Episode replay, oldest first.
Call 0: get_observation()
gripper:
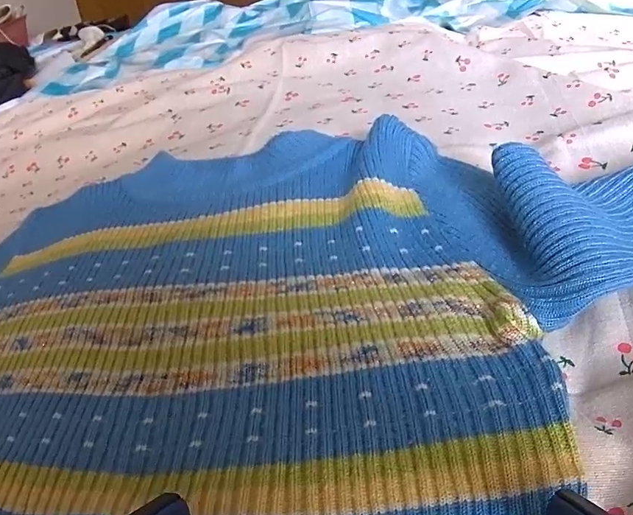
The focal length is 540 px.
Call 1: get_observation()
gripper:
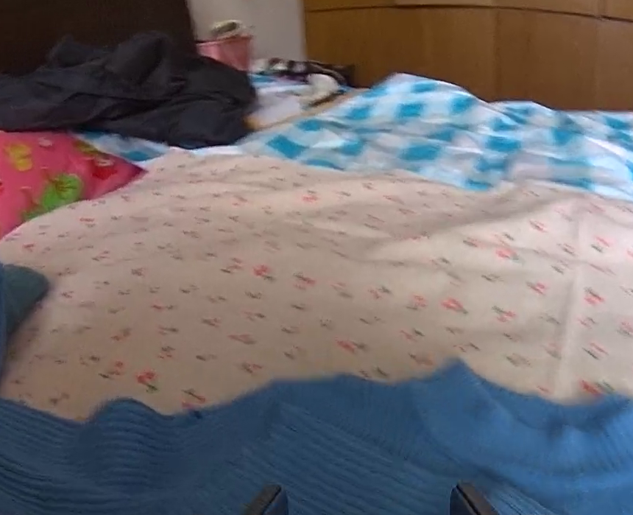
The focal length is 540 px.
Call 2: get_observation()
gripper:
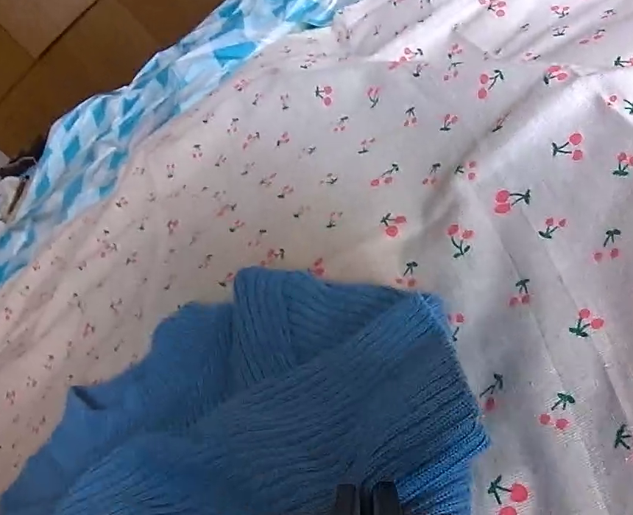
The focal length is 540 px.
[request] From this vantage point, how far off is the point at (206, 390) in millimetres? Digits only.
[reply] 250
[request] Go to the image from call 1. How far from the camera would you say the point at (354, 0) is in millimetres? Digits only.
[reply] 2220
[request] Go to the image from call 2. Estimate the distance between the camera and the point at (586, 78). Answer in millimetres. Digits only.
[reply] 220
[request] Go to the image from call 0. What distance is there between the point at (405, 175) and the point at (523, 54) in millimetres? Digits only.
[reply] 337
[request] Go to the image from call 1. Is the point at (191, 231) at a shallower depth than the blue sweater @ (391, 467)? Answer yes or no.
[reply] No
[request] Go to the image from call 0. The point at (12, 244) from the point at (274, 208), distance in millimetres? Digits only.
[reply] 200
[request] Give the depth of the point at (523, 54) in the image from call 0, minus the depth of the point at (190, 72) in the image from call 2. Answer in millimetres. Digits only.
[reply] -169
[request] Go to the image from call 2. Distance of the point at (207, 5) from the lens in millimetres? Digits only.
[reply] 2063
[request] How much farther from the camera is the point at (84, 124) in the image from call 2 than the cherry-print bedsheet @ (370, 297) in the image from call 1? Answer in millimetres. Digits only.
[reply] 633
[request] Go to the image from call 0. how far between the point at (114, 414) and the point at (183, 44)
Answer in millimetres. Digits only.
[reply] 819
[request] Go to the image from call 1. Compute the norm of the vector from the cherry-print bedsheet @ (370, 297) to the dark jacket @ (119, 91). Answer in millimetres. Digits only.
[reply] 591
